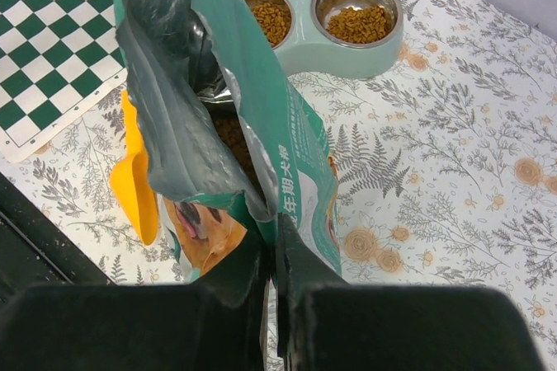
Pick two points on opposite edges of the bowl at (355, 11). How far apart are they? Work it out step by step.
Actual size ≈ 13.2 cm
Opposite edges: (311, 11), (402, 11)
Size in the image = 402 - 311 = 91 px
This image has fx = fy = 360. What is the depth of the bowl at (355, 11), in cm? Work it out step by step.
Distance from the camera = focal length * actual size / size in the image = 360 * 13.2 / 91 = 52.2 cm
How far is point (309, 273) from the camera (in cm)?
8.5
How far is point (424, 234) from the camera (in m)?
0.468
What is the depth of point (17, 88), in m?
0.528
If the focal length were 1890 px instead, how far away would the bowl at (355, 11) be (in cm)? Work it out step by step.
Distance from the camera = focal length * actual size / size in the image = 1890 * 13.2 / 91 = 274.2 cm
